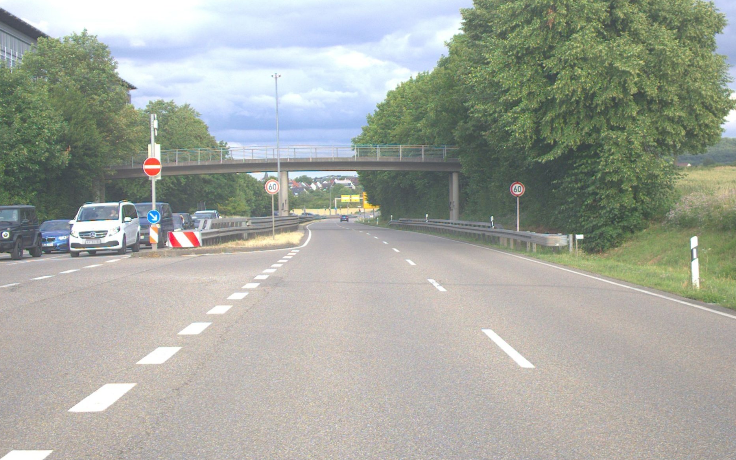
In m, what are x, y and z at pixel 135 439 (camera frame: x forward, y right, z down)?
(8.77, -1.51, 1.35)

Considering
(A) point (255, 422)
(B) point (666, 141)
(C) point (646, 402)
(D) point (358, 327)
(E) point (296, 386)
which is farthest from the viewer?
(B) point (666, 141)

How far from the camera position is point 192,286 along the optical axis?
2615 centimetres

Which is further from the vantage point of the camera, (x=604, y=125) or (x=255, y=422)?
(x=604, y=125)

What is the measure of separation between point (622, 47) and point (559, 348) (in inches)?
1265

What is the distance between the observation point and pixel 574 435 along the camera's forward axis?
29.8 ft

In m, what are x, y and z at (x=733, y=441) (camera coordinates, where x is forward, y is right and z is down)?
(8.97, 2.43, 1.40)

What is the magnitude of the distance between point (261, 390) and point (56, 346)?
447 centimetres

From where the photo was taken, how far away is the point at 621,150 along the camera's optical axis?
1813 inches

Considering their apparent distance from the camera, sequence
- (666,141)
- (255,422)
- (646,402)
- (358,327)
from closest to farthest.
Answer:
1. (255,422)
2. (646,402)
3. (358,327)
4. (666,141)

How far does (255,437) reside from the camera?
8852 millimetres

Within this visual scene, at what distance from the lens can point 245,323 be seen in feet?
58.3

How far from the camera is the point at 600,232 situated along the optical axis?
48.8 meters

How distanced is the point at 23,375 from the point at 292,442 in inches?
168

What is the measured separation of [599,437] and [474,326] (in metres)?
8.33

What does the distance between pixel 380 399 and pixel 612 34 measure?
39933mm

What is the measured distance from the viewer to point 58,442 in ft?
28.5

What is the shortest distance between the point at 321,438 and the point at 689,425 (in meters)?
2.69

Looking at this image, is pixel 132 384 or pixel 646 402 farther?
pixel 132 384

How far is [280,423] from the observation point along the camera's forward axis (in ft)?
31.2

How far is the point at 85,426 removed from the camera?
9337 millimetres

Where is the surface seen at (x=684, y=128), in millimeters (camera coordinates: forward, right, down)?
(45964, 10795, -3429)

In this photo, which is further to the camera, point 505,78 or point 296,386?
point 505,78
